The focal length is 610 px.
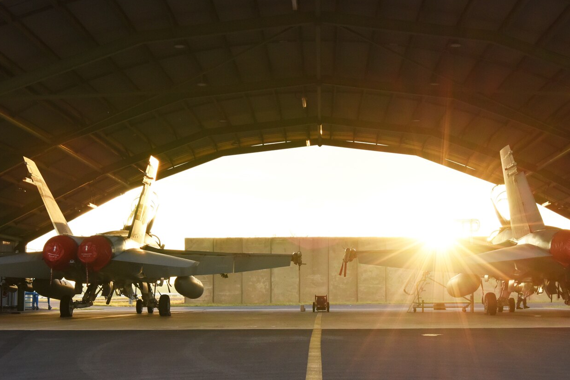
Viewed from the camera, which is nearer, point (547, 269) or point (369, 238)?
point (547, 269)

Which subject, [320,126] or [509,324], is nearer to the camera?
[509,324]

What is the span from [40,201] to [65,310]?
11.8 metres

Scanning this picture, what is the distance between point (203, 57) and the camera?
23.7 m

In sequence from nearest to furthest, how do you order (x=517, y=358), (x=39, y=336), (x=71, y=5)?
(x=517, y=358) → (x=39, y=336) → (x=71, y=5)

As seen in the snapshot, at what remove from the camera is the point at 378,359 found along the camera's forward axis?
27.6ft

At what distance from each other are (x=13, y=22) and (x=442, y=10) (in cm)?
1290

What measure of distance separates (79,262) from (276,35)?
9.85 metres

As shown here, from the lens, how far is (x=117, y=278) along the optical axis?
19.9 metres

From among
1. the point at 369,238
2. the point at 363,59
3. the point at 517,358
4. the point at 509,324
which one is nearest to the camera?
the point at 517,358

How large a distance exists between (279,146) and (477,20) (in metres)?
16.5

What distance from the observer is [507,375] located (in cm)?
712

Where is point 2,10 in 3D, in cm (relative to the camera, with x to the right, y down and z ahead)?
(-790, -502, 1803)

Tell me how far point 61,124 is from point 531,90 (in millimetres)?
19087

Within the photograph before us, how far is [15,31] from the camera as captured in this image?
1933 centimetres

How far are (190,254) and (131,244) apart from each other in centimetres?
396

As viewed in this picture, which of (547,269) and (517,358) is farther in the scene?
(547,269)

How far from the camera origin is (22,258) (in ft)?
62.8

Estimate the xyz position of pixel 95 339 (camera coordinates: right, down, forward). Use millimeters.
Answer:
(-3564, 2834, 11730)

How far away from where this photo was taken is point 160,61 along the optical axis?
23.6m

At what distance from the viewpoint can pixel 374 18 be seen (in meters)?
20.2

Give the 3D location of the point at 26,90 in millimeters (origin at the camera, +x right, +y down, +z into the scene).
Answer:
(-9288, -3552, 23005)

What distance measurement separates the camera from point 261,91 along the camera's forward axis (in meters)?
27.0
